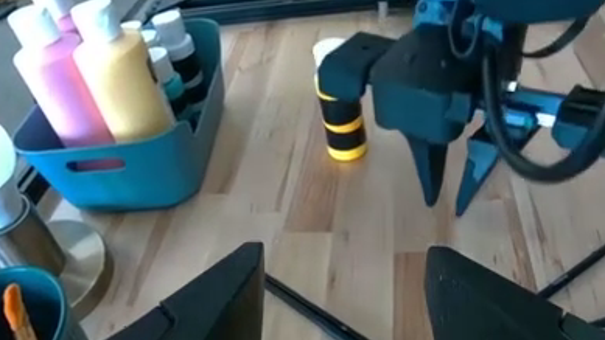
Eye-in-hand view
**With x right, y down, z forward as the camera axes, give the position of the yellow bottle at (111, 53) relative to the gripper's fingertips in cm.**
(-14.0, -11.1, 23.1)

